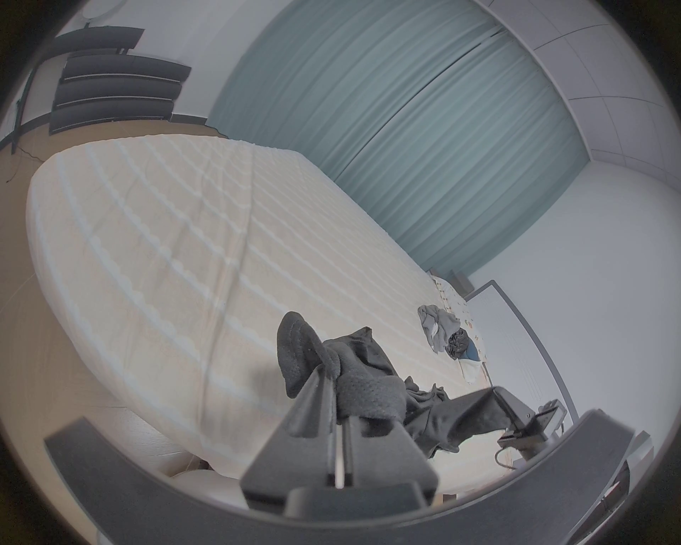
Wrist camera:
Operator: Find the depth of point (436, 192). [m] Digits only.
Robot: 1.42
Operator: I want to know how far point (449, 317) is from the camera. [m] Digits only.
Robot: 0.70
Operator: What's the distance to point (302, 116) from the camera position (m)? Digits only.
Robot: 1.28
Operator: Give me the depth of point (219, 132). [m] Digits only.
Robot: 1.45
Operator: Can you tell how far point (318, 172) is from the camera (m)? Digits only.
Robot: 1.17
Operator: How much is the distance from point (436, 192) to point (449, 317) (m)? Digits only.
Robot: 1.22
